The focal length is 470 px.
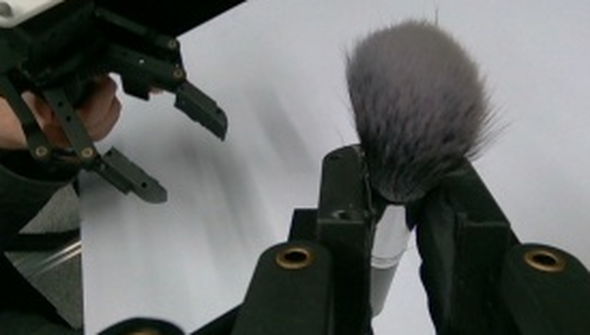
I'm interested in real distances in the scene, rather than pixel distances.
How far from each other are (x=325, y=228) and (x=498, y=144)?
10.35 inches

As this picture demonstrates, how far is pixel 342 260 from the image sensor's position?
0.076 metres

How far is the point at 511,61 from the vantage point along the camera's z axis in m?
0.341

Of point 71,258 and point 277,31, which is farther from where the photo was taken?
point 71,258

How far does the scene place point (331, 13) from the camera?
18.57 inches

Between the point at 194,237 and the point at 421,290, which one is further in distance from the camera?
the point at 194,237

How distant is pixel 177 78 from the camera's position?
0.305 metres

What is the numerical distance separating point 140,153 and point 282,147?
0.145 m

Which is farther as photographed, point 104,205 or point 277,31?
point 277,31

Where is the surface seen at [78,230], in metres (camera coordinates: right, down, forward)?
(-0.597, 0.174, 1.373)

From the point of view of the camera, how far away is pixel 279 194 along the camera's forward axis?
0.351 metres

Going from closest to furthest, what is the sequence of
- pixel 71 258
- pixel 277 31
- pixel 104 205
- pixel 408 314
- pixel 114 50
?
pixel 408 314 < pixel 114 50 < pixel 104 205 < pixel 277 31 < pixel 71 258

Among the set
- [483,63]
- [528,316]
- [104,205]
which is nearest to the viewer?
[528,316]

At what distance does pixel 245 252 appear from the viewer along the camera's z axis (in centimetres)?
33.2

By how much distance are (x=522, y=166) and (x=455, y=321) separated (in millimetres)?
240

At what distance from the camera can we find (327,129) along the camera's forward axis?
374 mm

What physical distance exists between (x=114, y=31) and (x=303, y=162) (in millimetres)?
157

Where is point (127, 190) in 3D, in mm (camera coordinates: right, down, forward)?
(-94, 12, 276)

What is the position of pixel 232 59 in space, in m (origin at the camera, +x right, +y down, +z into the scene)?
(-0.063, -0.112, 0.485)

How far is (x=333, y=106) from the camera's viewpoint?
38.8cm

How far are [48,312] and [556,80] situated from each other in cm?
60.1

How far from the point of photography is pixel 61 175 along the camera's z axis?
0.371 metres

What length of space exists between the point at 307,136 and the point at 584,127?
0.201 meters
